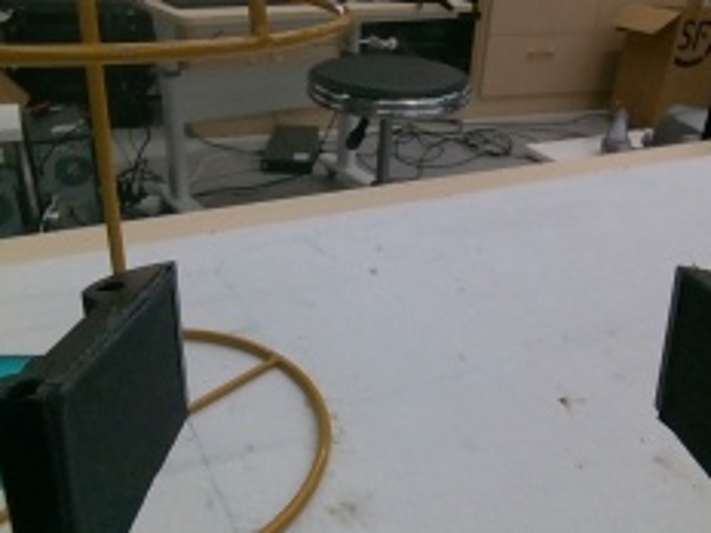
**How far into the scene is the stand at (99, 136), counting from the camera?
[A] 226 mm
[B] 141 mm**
[A]

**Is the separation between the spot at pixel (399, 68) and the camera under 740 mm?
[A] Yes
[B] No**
[B]

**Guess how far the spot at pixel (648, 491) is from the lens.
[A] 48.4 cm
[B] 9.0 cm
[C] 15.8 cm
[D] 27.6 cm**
[D]

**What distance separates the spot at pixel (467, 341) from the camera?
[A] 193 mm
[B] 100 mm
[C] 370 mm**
[C]

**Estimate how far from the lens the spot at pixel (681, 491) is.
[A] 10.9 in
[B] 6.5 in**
[A]

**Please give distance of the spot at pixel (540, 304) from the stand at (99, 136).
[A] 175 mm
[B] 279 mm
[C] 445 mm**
[B]

